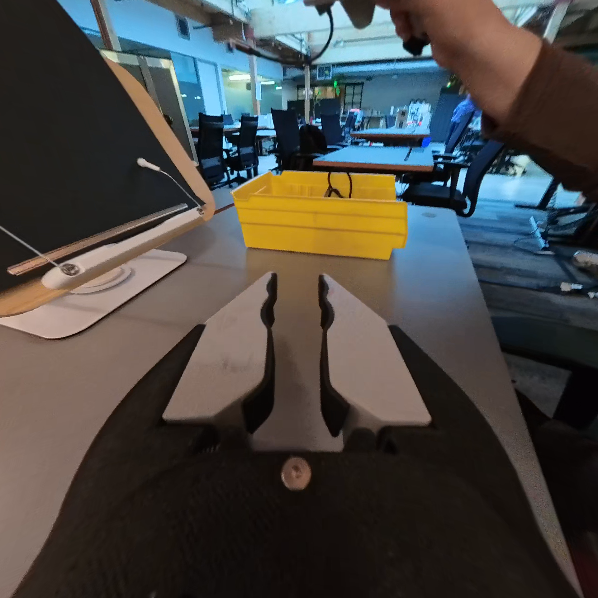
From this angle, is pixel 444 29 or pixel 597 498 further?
pixel 444 29

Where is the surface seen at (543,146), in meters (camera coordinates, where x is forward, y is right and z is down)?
(0.288, 0.281, -0.175)

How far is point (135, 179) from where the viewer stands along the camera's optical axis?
31.9 centimetres

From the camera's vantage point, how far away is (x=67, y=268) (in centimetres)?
22.7

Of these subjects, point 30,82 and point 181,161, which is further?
point 181,161

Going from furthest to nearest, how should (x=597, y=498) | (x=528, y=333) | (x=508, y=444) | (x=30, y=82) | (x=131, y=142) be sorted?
(x=528, y=333) > (x=131, y=142) > (x=30, y=82) > (x=597, y=498) > (x=508, y=444)

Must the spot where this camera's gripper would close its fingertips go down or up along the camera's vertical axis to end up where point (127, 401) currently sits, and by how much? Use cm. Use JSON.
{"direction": "down", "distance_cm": 4.2}

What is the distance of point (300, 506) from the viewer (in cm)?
4.5

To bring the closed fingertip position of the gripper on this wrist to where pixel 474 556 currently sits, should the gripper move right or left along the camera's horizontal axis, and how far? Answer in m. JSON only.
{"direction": "right", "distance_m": 0.028}

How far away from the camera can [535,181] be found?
4.419 metres

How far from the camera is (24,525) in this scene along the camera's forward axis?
15.4cm

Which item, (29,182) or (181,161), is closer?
(29,182)

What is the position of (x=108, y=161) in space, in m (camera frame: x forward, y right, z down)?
(0.297, -0.226, -0.163)

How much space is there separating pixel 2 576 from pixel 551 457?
0.502 m

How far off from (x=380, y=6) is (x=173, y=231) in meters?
0.347

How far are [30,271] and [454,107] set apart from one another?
6.116 m

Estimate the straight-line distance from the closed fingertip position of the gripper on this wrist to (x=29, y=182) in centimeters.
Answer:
27.7

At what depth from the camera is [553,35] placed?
448.4cm

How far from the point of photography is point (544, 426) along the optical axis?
347 mm

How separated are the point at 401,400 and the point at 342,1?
1.328 feet

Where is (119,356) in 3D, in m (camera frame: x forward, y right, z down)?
(0.263, -0.189, 0.061)

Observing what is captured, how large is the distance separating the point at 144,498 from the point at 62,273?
0.258 m

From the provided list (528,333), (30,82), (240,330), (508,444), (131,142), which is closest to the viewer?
(240,330)

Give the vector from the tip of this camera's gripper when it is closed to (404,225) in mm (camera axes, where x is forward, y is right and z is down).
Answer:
(237, 163, -99)

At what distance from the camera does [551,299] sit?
5.365 feet

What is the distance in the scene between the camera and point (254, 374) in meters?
0.075

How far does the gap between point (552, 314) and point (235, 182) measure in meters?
3.972
